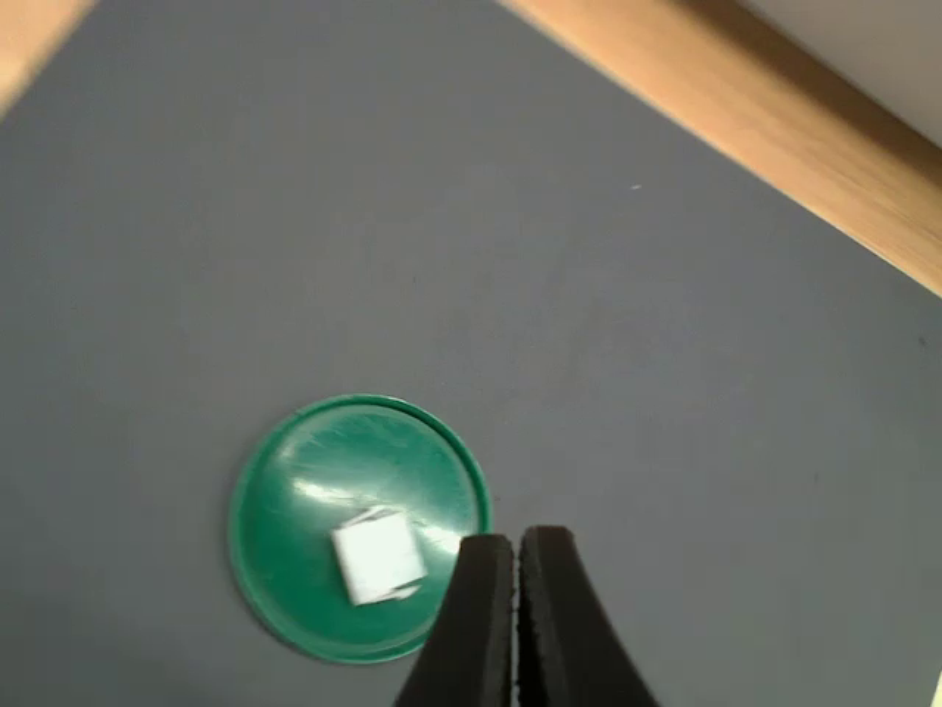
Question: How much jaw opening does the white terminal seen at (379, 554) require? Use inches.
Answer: 1.0 inches

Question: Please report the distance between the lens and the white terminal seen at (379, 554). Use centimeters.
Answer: 29.4 centimeters

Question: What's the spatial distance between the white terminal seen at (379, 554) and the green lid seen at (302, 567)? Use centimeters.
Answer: 2.5 centimeters

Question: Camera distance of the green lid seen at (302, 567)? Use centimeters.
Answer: 28.9 centimeters

